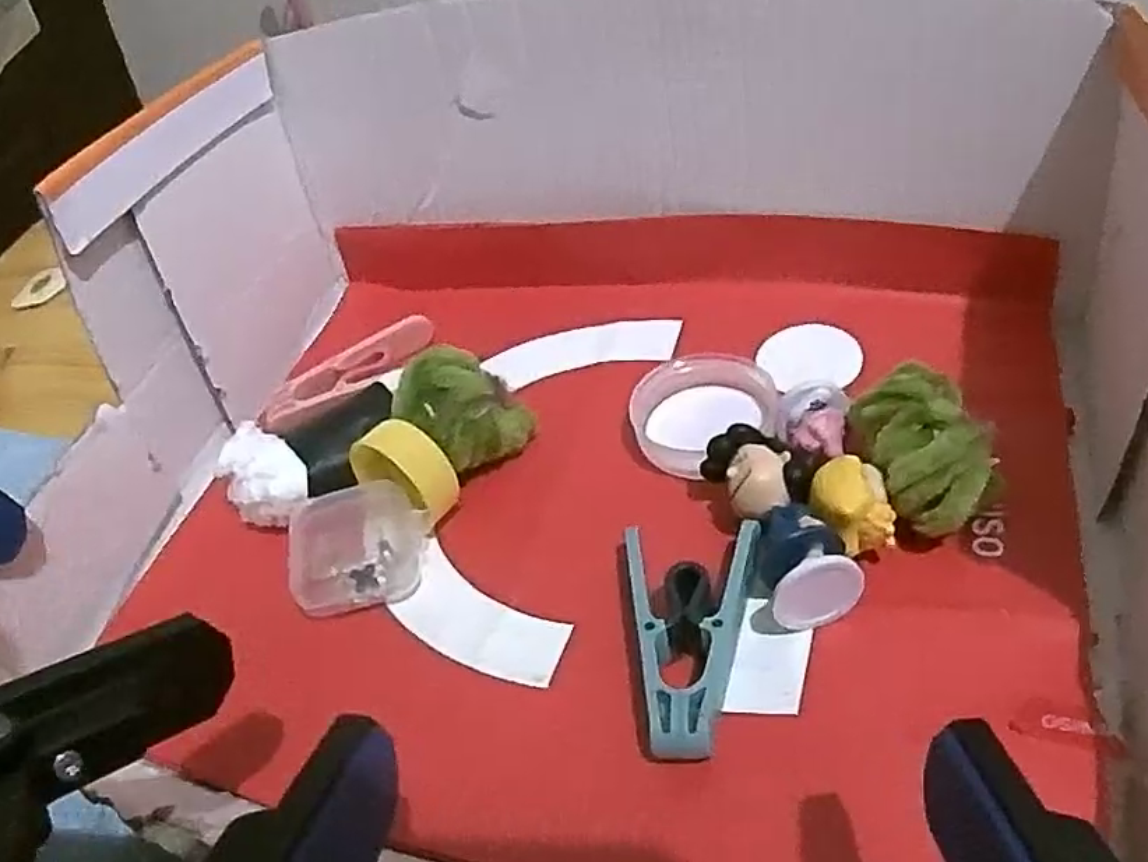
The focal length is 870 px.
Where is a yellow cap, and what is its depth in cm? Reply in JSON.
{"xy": [401, 454], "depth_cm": 21.3}
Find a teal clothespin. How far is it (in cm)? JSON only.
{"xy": [680, 713], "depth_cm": 16.8}
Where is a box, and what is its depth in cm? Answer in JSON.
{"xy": [604, 176], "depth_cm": 27.0}
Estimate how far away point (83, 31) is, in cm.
118.7
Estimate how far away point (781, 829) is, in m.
0.158
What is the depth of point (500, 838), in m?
0.164
